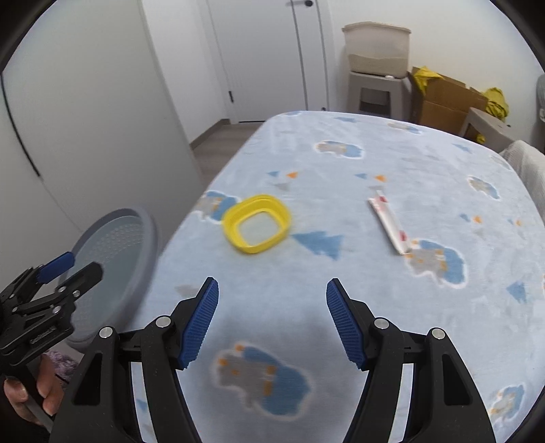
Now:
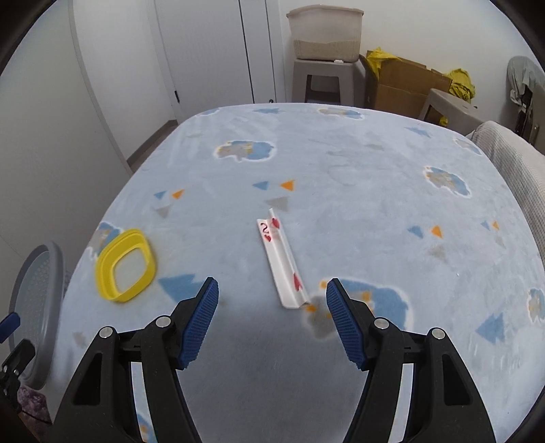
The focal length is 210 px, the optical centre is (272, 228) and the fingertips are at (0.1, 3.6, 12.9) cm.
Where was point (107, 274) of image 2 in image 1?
[233, 230]
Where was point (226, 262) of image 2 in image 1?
[350, 224]
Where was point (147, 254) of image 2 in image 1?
[280, 215]
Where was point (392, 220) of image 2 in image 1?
[450, 208]
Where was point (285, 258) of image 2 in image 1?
[392, 222]
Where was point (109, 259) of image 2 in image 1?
[234, 218]
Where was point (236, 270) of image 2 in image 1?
[358, 229]
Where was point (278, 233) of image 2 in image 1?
[386, 207]
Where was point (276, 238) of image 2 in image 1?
[384, 210]
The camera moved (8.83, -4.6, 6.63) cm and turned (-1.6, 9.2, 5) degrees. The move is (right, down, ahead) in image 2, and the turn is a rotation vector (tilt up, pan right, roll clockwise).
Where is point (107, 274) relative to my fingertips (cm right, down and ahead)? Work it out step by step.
Match in image 1: (233, 230)
Lens distortion: too large to triangulate
Depth by eye: about 16.3 cm
Right of the camera: about -17.2 cm
Down from the camera: about 4.8 cm
Offset = (right, down, depth) - fingertips = (-17.2, 4.8, 16.3) - (0.1, 3.6, 12.9) = (-17.3, 1.2, 3.4) cm
Would the fingertips close on that exact spot? no
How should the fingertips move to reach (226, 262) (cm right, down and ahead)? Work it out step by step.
Match in image 1: (350, 224)
Lens distortion: small
Corrected for the turn = (350, 224) rotated by (1.6, -9.2, -5) degrees = (313, 213)
Shift in x = 313 - 226 = 87 px
Pixels from centre = 313 - 272 = 41 px
Depth = (focal length * move right - pixels from centre * move ahead) / shift = (210 * 8.83 - 41 * 6.63) / 87 = (1854.3 - 271.83) / 87 = 1582.47 / 87 = 18.2 cm
Right of the camera = (x - centre x) * depth / focal length = (226 - 272) * 18.2 / 210 = -4.0 cm
Down from the camera = (y - centre y) * depth / focal length = (262 - 228) * 18.2 / 210 = 2.9 cm
Offset = (right, down, depth) - fingertips = (-4.0, 2.9, 18.2) - (0.1, 3.6, 12.9) = (-4.1, -0.7, 5.3) cm
Would the fingertips close on that exact spot? no
